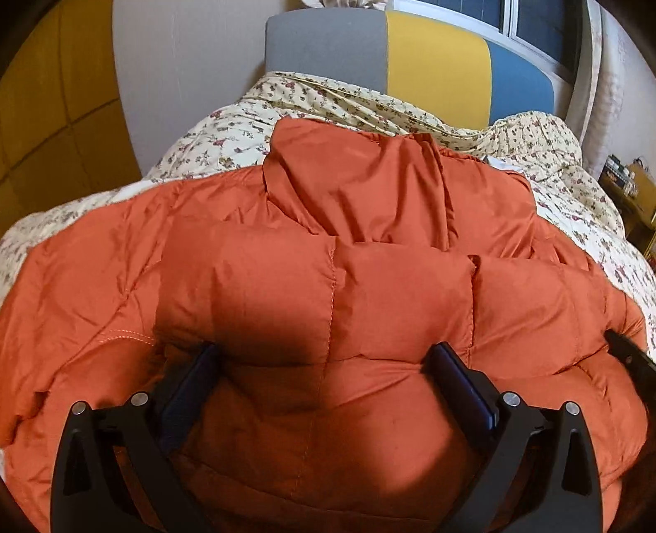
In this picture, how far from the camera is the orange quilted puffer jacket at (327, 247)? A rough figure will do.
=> 11 cm
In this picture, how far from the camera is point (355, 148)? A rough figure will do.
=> 16 cm
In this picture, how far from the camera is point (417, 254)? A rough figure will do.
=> 11 cm
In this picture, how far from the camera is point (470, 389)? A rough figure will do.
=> 7 cm
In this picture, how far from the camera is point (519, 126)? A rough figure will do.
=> 63 cm
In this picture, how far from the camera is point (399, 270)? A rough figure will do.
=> 10 cm
